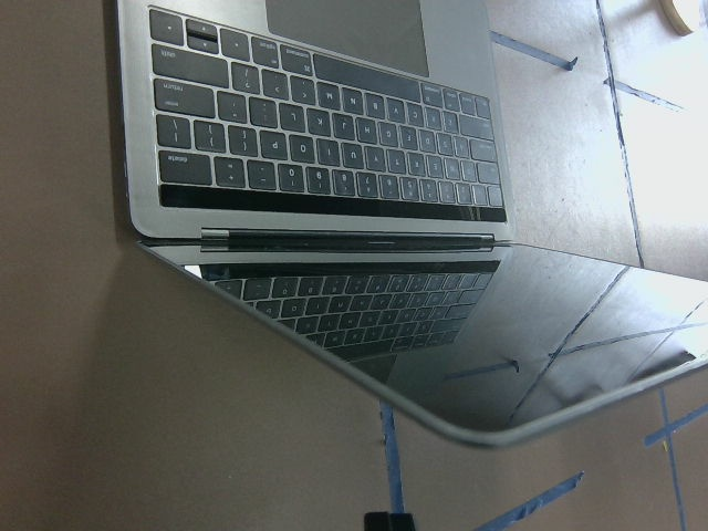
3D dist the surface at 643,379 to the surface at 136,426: 21.2 centimetres
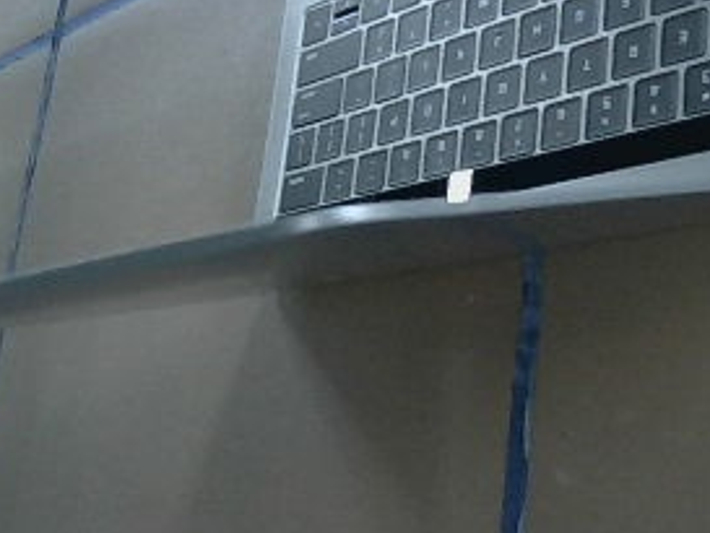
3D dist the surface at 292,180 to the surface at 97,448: 17.6 centimetres
